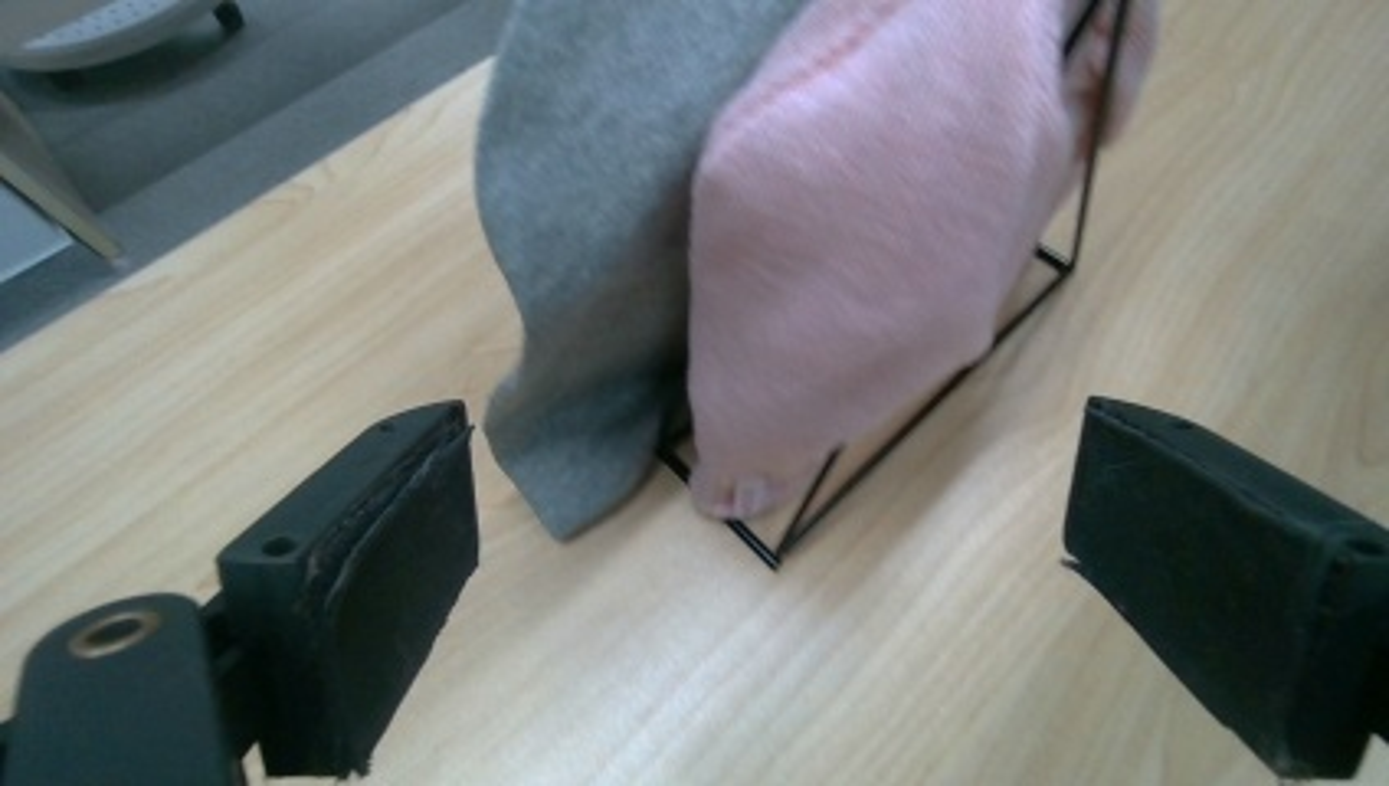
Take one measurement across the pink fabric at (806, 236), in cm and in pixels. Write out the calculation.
True span ≈ 8.0 cm
Edge pixels: (692, 208), (1010, 286)
Apparent span = √((1010 - 692)² + (286 - 208)²) = 327 px
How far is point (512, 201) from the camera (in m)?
0.165
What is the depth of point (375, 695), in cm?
7.1
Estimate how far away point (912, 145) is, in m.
0.146
